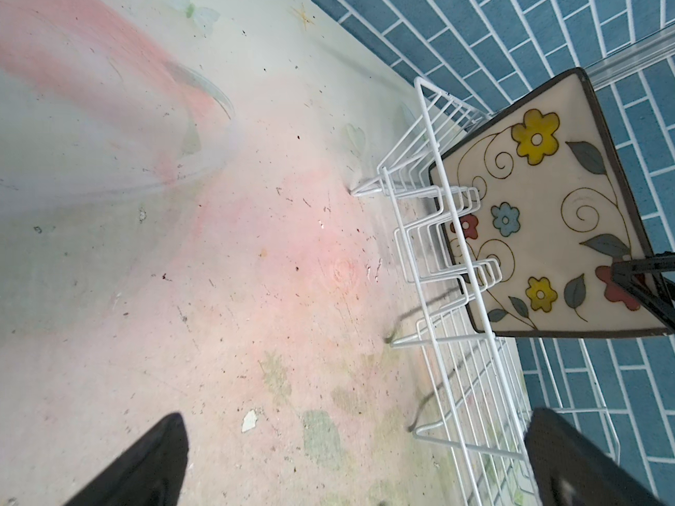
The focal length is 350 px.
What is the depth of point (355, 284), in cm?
33.6
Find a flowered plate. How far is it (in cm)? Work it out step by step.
Location: (544, 206)
Edges: (469, 246), (633, 196)
Span in the image = sqrt((633 - 469)**2 + (246 - 196)**2) = 171 px
Physical span ~ 16.7 cm
Distance = focal length * physical span / span in the image = 350 * 16.7 / 171 = 34.2 cm
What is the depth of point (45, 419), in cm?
15.5
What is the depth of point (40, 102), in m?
0.186
